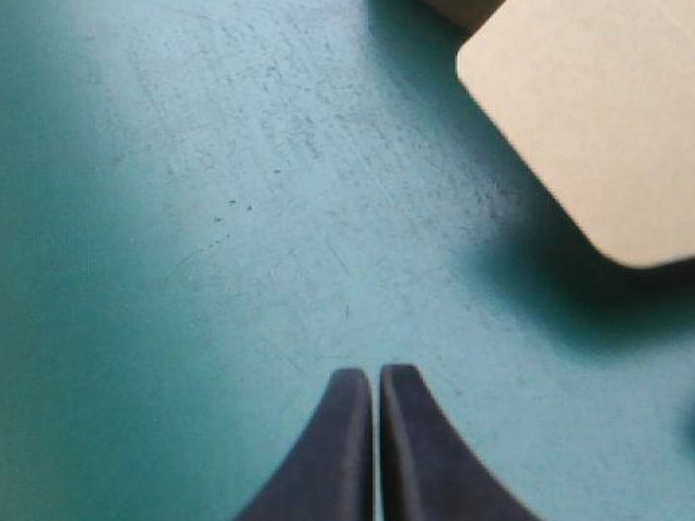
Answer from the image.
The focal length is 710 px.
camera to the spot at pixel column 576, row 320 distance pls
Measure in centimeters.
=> ~30.2 centimeters
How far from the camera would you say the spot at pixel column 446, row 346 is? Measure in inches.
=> ~11.8 inches
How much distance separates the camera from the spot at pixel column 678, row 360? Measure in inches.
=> ~11.2 inches
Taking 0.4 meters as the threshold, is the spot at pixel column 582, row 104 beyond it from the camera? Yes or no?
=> no
